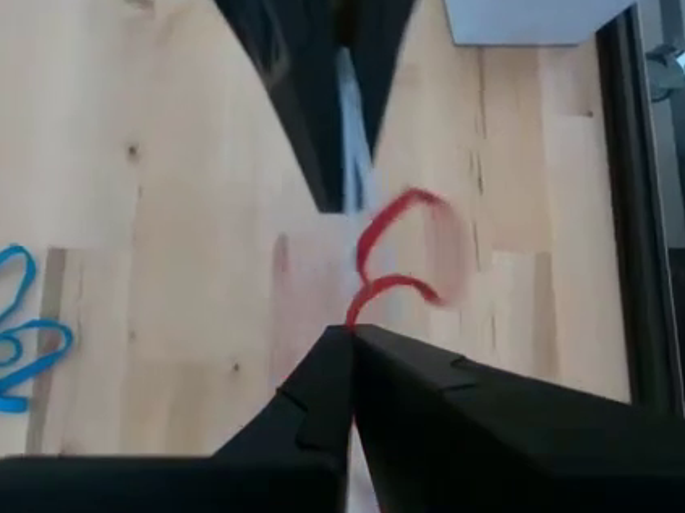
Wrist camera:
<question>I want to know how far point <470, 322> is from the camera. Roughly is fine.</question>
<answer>33 cm or so.</answer>
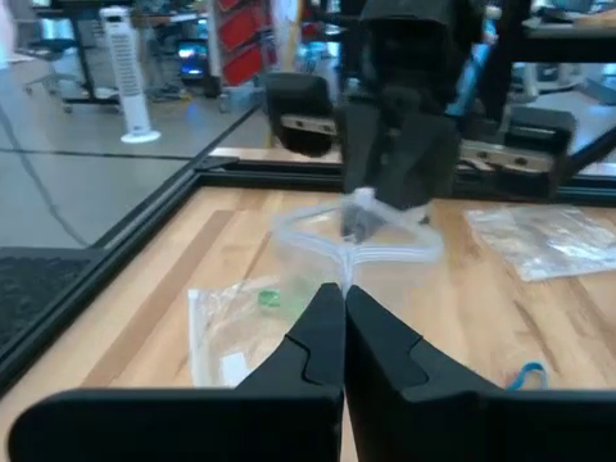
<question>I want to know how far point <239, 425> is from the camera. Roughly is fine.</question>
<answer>3 cm or so.</answer>
